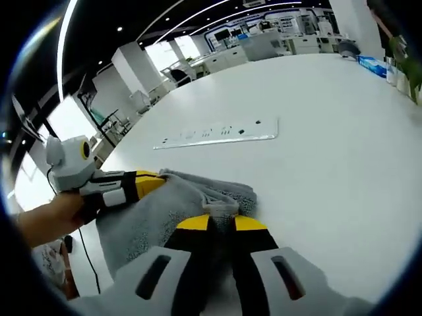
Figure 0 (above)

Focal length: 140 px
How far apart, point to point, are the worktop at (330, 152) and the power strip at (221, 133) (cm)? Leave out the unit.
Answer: 18.5
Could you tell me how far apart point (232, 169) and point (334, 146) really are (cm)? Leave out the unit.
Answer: 14.6
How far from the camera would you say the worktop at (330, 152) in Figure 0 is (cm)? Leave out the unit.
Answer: 13.5
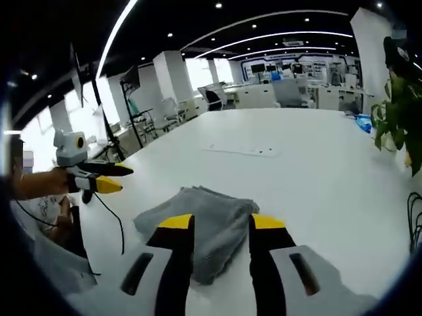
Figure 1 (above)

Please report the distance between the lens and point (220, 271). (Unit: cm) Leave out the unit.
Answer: 16.2
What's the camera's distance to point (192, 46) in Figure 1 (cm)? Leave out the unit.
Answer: 400.8
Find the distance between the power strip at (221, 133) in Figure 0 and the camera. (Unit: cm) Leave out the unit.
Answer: 25.6
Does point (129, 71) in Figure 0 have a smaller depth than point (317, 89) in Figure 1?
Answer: No.
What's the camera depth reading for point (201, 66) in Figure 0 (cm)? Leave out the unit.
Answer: 248.5
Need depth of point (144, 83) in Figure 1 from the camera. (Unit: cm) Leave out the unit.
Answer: 385.4
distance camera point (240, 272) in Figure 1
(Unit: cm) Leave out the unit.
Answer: 15.6
